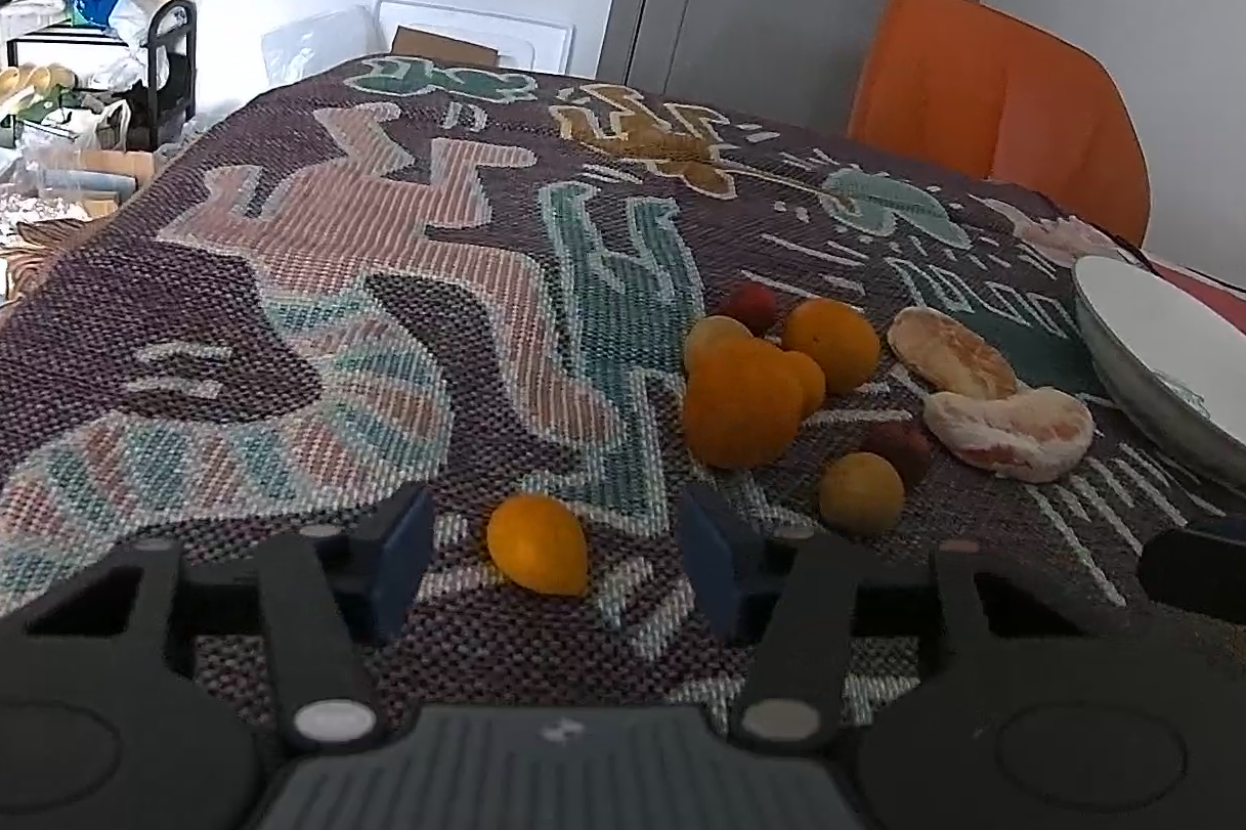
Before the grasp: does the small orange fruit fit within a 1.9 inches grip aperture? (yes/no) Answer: yes
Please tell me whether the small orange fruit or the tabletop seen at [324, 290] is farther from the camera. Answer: the tabletop
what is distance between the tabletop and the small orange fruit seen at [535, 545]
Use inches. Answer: 5 inches
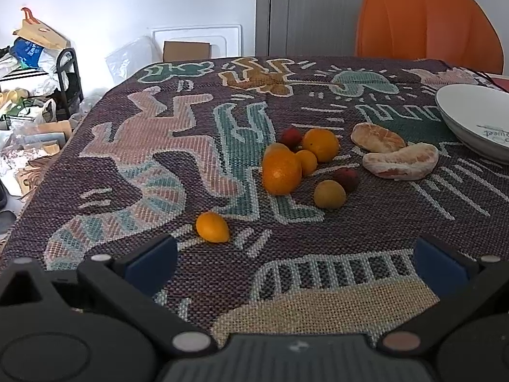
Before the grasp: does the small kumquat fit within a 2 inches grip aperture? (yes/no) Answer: yes
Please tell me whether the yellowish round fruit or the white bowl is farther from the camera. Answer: the white bowl
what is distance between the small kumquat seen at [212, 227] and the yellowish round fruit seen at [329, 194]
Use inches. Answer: 4 inches
